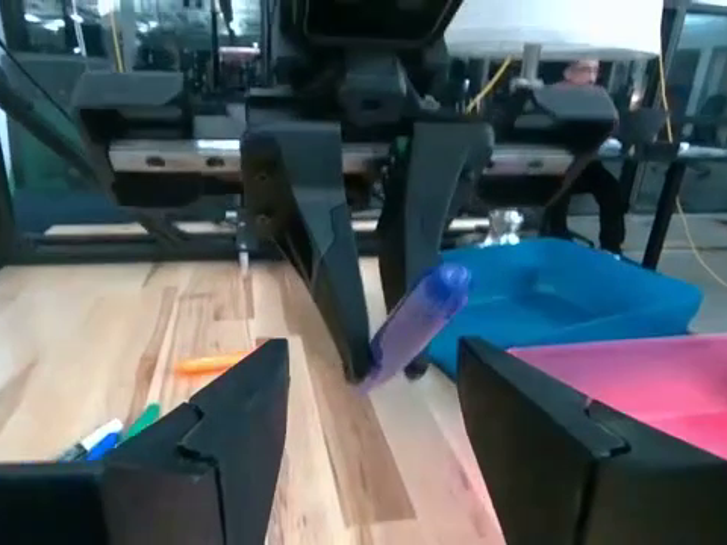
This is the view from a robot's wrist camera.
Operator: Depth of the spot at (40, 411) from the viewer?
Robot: approx. 35.1cm
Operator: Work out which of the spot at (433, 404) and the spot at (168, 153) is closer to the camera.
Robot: the spot at (168, 153)
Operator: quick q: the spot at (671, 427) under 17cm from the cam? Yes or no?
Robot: no
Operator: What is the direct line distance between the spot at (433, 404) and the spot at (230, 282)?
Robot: approx. 31.7cm
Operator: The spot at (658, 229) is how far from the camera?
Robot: approx. 302.8cm
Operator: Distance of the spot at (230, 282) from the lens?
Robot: approx. 60.3cm
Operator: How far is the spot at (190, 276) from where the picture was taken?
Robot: approx. 61.0cm
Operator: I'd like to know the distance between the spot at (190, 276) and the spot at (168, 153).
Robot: approx. 47.7cm
